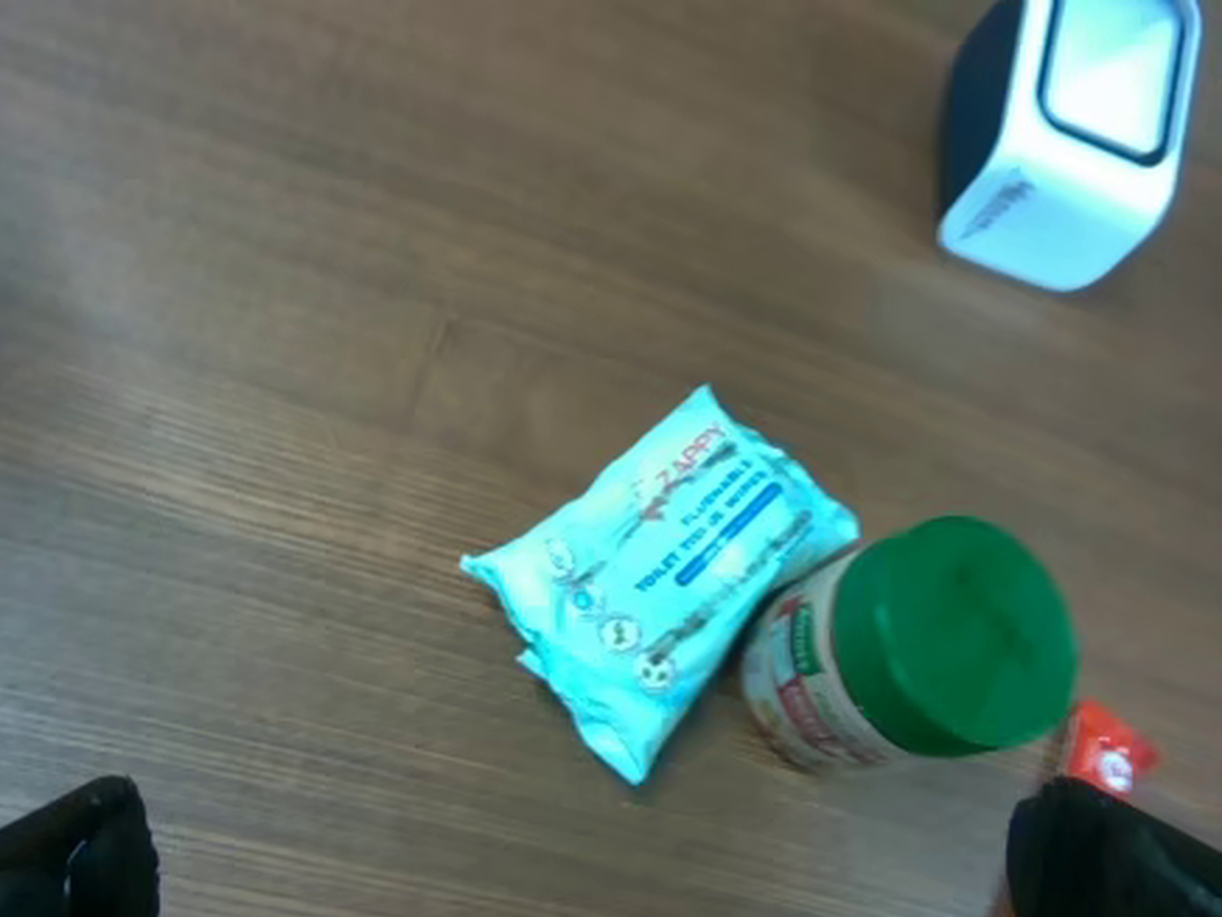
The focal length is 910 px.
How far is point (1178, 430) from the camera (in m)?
0.435
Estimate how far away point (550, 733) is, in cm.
29.0
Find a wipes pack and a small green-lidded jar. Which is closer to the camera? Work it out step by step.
Wipes pack: at (634, 579), depth ≈ 28.9 cm
Small green-lidded jar: at (909, 654), depth ≈ 24.1 cm
Depths: 24.1 < 28.9
Closer: small green-lidded jar
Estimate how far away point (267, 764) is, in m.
0.261
